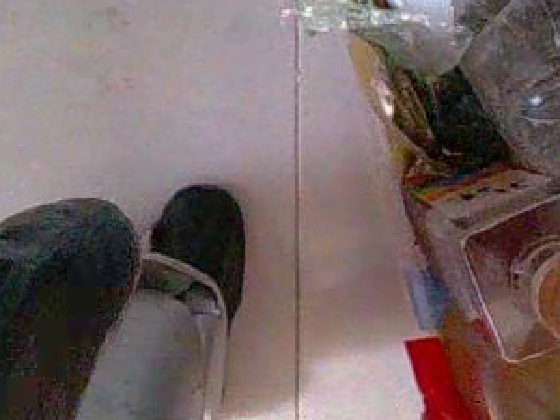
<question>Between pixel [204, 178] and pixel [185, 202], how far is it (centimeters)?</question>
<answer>approx 3.1 cm</answer>
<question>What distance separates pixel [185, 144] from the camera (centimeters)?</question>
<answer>The depth is 61.9 cm.</answer>
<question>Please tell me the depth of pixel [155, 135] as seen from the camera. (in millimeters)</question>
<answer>It's 617 mm away.</answer>
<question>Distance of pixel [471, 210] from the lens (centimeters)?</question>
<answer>I'd say 37.7 cm.</answer>
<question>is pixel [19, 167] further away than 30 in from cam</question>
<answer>No</answer>
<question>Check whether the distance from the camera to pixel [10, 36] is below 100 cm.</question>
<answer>Yes</answer>
